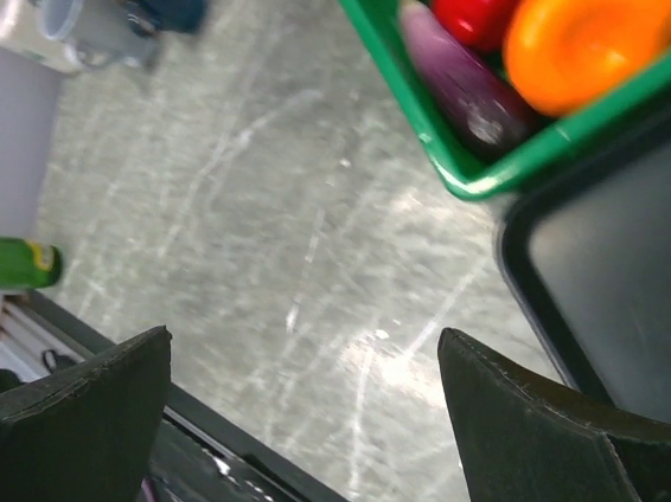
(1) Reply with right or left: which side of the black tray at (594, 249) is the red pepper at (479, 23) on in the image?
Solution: Left.
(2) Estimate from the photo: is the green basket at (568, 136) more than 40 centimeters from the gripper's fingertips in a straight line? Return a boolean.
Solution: False
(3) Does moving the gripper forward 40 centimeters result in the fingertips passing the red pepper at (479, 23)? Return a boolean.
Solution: True
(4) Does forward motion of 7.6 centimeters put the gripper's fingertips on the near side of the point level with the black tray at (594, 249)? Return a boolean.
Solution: True
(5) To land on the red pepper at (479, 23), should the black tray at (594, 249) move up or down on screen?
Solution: Up.
